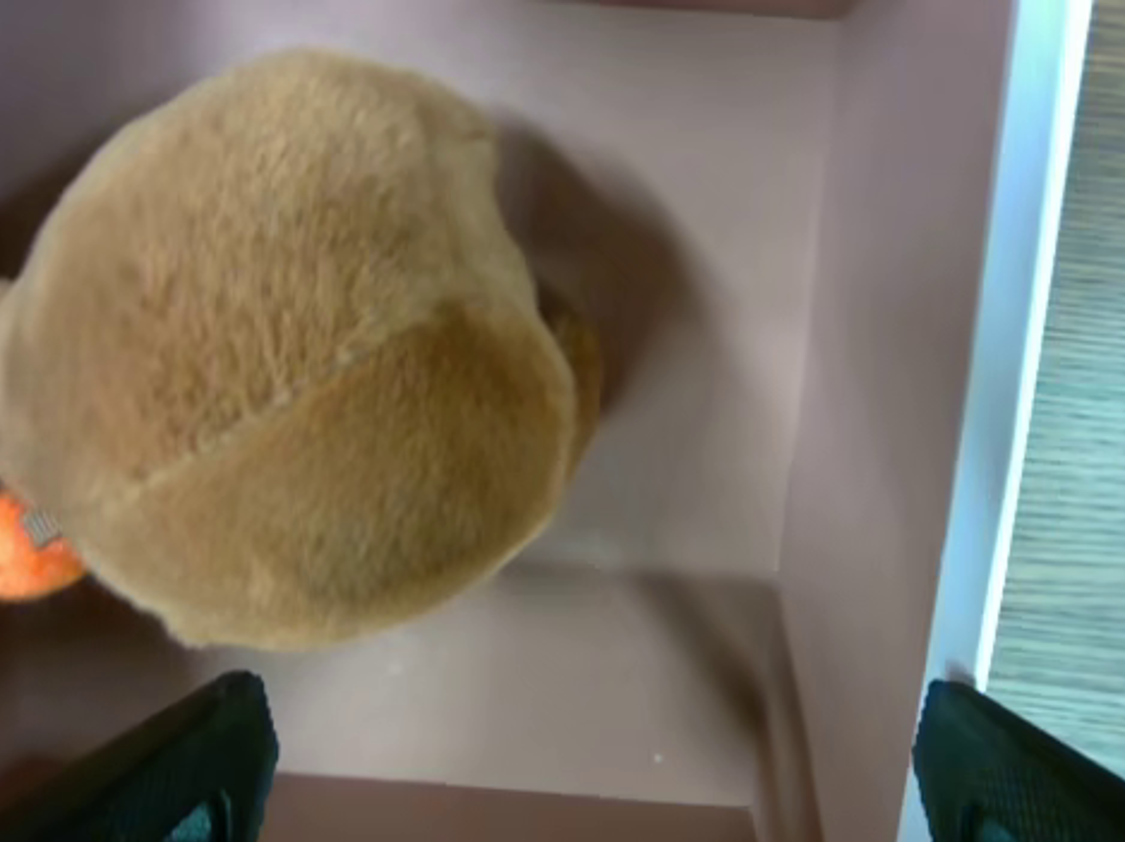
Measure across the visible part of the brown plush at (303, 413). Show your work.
Real size ≈ 7.5 cm
Edge pixels: (139, 120), (415, 612)
Size in the image = √((415 - 139)² + (612 - 120)²) = 564 px
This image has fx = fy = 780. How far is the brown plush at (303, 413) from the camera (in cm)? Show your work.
Depth = focal length × real size / size in the image = 780 × 7.5 / 564 = 10.4 cm
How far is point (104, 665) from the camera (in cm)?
19.5
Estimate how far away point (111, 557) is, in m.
0.102
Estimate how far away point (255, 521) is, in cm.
10.1
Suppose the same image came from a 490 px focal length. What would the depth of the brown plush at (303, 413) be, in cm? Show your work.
Depth = focal length × real size / size in the image = 490 × 7.5 / 564 = 6.5 cm
